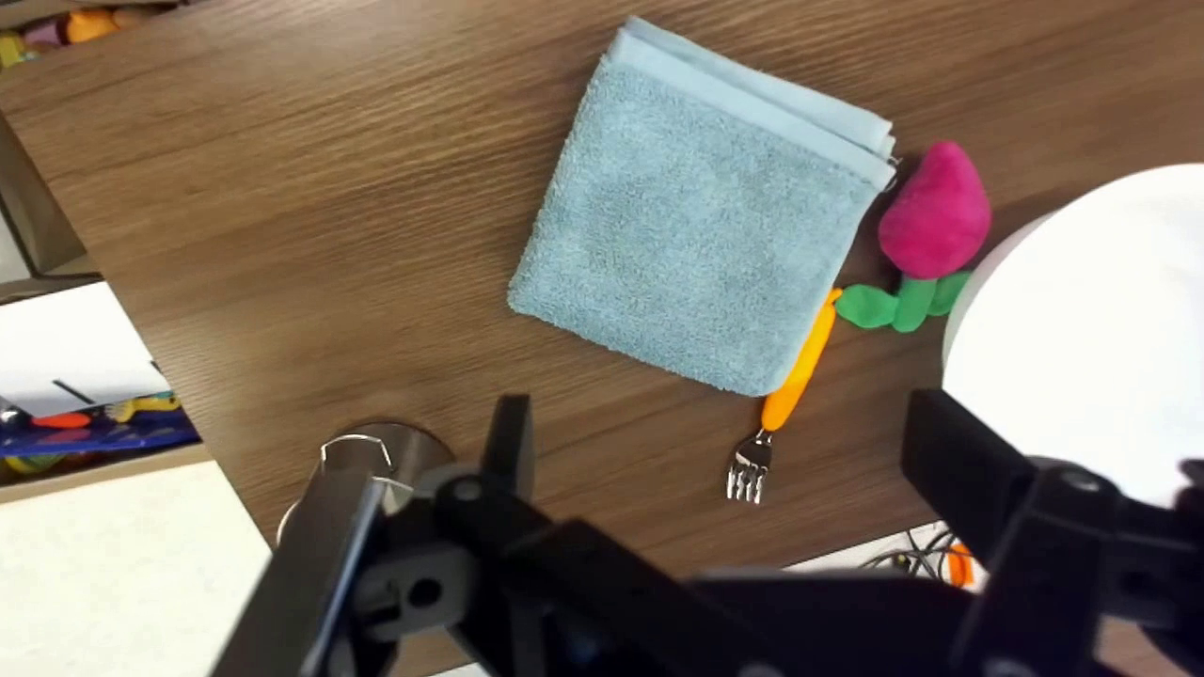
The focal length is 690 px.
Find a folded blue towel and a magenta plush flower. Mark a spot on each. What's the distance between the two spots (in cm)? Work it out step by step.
Folded blue towel: pixel (701, 220), depth ≈ 37.3 cm
Magenta plush flower: pixel (932, 234), depth ≈ 35.3 cm
Offset in the image plane ≈ 11.6 cm
Depth offset = 37.3 − 35.3 = 2.0 cm
Total distance = √(offset in the image plane² + depth offset²) = √(11.6² + 2.0²) = 11.8 cm
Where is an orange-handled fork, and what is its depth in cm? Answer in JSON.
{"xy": [788, 394], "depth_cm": 43.1}
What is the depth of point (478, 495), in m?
0.111
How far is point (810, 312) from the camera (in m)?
0.398
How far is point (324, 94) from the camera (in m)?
0.349
